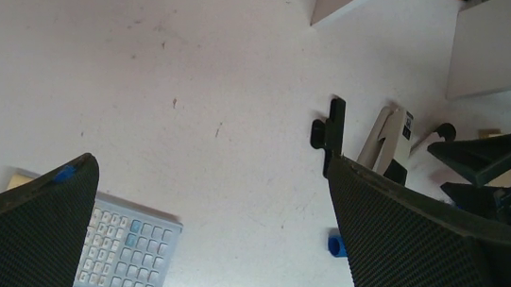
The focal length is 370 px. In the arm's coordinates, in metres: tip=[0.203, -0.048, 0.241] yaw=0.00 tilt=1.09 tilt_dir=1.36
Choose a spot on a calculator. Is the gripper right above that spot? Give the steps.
Calculator: pixel (127, 245)
Going straight down, the gripper lands at: (127, 173)
Error right in the image ≈ 0.001 m
Error up in the image ≈ -0.066 m
Image right, in the arm's axes = (cos(yaw), sin(yaw)) = (cos(0.00), sin(0.00)) = (1.000, 0.000)
Image up, in the arm's axes = (-sin(yaw), cos(yaw)) = (0.000, 1.000)
Move = error right × image right + error up × image up = 0.001 × (1.000, 0.000) + (-0.066) × (0.000, 1.000) = (0.001, -0.066) m
Target = tip + move = (0.203, -0.048) + (0.001, -0.066) = (0.204, -0.114) m
Length of the move = √(0.001² + (-0.066)²) = 0.066 m
Lined up (within 0.02 m)? 0.066 ≥ 0.02, so no
